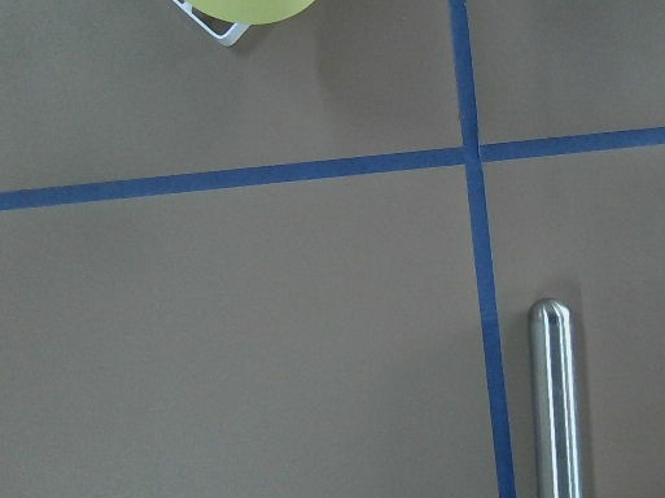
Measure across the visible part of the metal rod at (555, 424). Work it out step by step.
Real size ~ 2.3 cm
Endpoints: (535, 425), (577, 423)
Apparent size = sqrt((577 - 535)**2 + (425 - 423)**2) = 42 px
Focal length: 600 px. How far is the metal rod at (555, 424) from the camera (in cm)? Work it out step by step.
Distance = focal length * real size / apparent size = 600 * 2.3 / 42 = 32.9 cm
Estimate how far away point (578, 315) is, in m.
0.34
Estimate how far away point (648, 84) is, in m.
0.34
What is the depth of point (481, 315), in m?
0.34
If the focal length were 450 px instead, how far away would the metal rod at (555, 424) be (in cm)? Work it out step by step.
Distance = focal length * real size / apparent size = 450 * 2.3 / 42 = 24.6 cm
